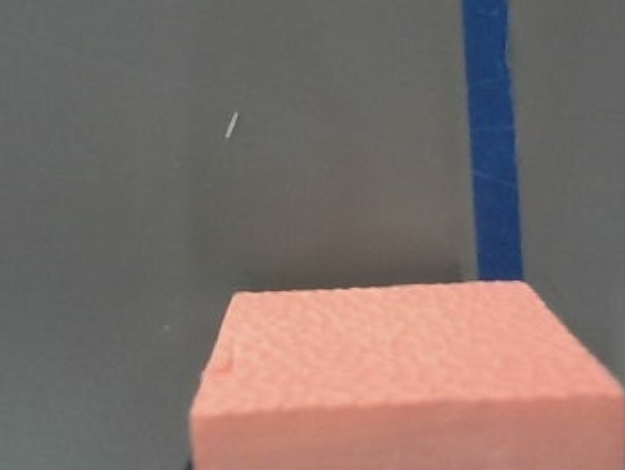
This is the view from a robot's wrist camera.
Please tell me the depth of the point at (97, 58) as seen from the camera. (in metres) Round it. 0.17
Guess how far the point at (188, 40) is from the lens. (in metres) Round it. 0.17
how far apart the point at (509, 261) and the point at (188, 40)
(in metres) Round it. 0.08
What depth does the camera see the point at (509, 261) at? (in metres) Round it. 0.18
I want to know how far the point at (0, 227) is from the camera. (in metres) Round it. 0.17
